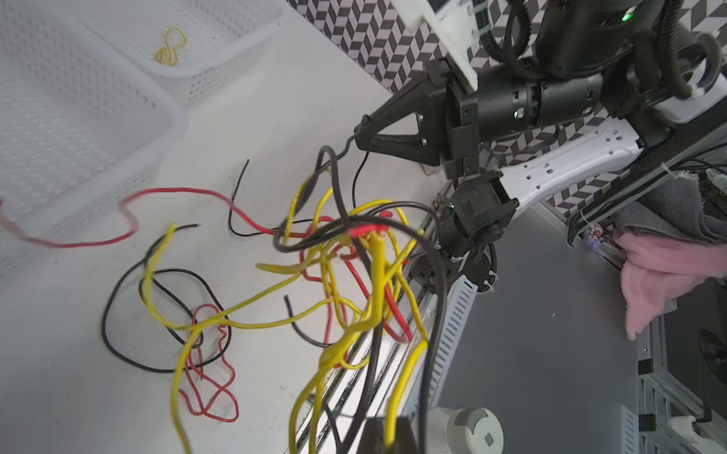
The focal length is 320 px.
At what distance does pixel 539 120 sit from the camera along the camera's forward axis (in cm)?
27.3

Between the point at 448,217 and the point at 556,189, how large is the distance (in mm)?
136

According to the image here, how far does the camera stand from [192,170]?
1.553ft

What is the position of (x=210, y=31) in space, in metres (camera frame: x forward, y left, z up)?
(0.602, 0.264, 0.316)

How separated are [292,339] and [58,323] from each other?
232 millimetres

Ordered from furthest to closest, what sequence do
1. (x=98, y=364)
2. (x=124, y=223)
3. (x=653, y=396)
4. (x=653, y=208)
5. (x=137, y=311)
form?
(x=653, y=208) > (x=653, y=396) > (x=124, y=223) > (x=137, y=311) > (x=98, y=364)

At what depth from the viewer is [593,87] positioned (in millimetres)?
262

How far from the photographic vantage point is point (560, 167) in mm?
397

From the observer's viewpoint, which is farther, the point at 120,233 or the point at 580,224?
the point at 580,224

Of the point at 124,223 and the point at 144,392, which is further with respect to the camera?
the point at 124,223

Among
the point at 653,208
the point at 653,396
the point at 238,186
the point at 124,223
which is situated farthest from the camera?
the point at 653,208

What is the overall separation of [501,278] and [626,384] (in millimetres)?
293

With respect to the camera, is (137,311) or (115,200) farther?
(115,200)

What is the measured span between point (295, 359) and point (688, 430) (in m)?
0.657

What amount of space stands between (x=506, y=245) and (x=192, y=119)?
1.946ft

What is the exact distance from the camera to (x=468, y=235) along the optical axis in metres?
0.416

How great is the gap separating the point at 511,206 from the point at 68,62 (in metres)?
0.529

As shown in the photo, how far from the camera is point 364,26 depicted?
0.737m

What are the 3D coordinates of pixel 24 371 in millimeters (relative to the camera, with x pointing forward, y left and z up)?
(303, 309, -124)

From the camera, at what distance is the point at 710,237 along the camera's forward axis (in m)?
0.544

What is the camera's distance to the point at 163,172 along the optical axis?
0.456 m

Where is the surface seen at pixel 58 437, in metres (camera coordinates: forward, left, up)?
(0.288, 0.270, -0.175)

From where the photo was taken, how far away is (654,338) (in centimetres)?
59.9
